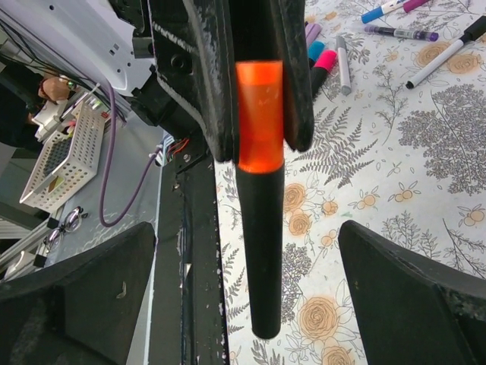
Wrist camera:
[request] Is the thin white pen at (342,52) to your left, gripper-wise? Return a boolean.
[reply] False
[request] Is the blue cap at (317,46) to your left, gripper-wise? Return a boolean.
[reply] False
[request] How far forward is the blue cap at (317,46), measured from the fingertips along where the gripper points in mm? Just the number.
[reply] 416
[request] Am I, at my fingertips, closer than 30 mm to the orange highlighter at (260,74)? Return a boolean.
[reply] False
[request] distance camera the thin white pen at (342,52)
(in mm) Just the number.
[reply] 475
